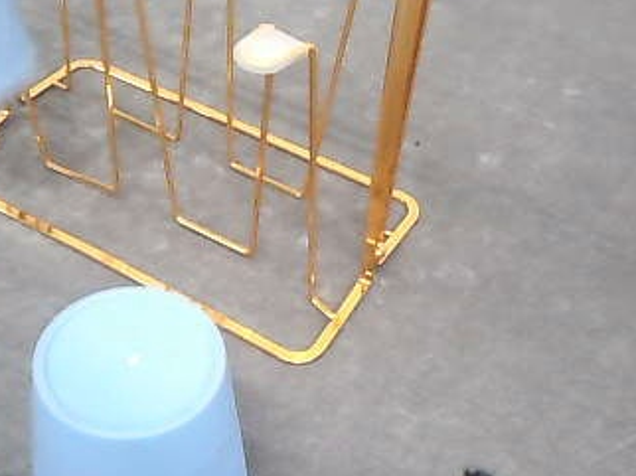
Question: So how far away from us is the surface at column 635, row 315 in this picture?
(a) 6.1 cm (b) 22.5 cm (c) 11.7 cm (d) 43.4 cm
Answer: (d) 43.4 cm

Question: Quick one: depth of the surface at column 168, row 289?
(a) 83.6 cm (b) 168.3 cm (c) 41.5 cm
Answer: (c) 41.5 cm

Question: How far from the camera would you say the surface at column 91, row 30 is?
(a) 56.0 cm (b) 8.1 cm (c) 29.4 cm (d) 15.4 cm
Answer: (a) 56.0 cm

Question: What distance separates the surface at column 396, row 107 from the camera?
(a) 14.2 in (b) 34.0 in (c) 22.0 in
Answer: (a) 14.2 in

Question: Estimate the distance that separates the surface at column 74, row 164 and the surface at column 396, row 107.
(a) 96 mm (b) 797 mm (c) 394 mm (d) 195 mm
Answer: (d) 195 mm

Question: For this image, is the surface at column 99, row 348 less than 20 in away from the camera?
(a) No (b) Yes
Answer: (b) Yes

